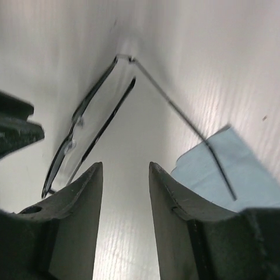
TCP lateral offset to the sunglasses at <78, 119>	Left by 0.045 m.
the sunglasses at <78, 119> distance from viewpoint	0.216 m.
